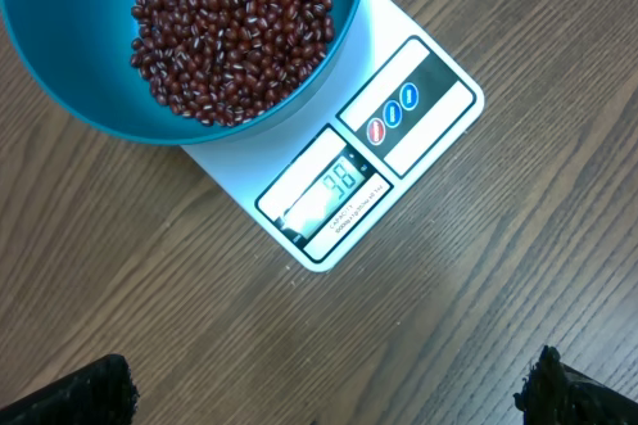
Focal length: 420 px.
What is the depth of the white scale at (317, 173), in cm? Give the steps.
Actual span: about 15.1 cm
Opposite edges: (250, 214), (428, 36)
Apparent span = sqrt((428 - 250)^2 + (214 - 36)^2) = 252 px
Distance = focal length * actual span / apparent span = 420 * 15.1 / 252 = 25.2 cm
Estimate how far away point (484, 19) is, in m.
0.264
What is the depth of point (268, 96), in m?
0.226
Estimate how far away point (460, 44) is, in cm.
26.5
